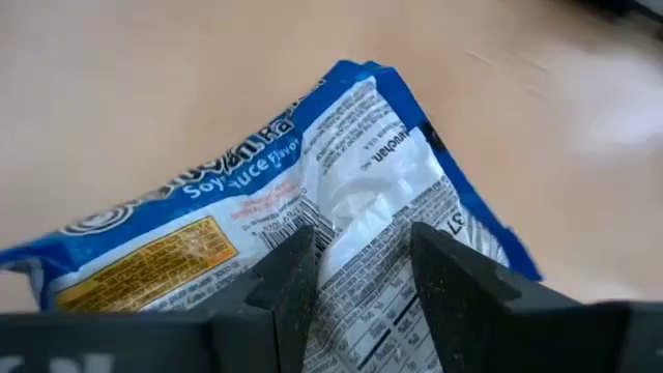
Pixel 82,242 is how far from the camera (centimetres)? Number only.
9.6
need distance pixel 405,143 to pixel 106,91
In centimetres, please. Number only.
10.9
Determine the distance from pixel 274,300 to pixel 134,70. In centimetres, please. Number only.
11.1
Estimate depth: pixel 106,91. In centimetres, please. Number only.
11.9
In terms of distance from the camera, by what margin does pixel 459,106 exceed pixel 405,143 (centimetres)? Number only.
5.4
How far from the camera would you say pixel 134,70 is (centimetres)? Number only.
12.5
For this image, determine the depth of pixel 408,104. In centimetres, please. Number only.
13.0
